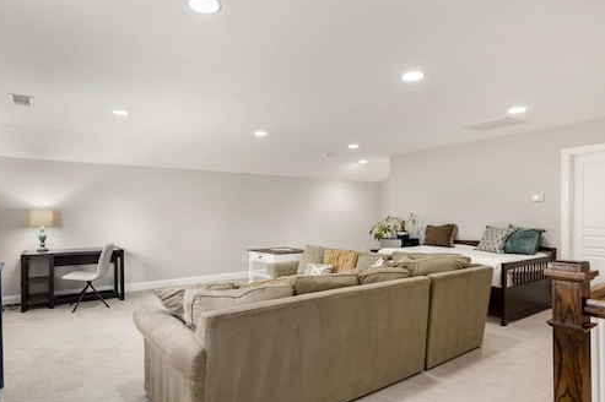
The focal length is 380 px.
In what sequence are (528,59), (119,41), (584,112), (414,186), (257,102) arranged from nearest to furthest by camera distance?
(119,41) < (528,59) < (257,102) < (584,112) < (414,186)

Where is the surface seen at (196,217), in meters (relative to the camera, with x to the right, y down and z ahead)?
(-1.88, 0.30, 6.54)

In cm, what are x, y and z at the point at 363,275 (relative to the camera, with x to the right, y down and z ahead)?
(44, 54, 274)

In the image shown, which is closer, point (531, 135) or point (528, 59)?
point (528, 59)

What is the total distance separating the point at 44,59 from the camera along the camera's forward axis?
2635mm

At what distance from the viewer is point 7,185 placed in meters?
4.91

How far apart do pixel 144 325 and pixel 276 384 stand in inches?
35.6

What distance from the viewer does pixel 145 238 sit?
598 cm

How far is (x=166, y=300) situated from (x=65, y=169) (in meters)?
4.09

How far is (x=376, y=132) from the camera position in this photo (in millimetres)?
5234

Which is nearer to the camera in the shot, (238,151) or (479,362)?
(479,362)

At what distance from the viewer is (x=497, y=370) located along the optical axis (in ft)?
9.99

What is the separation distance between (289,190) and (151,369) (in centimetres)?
567

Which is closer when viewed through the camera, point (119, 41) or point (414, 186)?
point (119, 41)

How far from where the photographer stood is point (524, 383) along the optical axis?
2.83 metres

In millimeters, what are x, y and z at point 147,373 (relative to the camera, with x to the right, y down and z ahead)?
(-1047, 1165, 2430)

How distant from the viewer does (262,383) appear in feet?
6.54

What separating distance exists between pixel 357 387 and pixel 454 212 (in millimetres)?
4533

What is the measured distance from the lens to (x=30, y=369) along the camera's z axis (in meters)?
2.89

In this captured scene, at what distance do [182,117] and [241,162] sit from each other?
100 inches

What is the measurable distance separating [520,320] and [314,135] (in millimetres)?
3400

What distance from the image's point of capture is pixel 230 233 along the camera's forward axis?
6.94 meters

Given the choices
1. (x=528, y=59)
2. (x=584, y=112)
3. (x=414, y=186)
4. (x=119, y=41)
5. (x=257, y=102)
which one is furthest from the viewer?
(x=414, y=186)
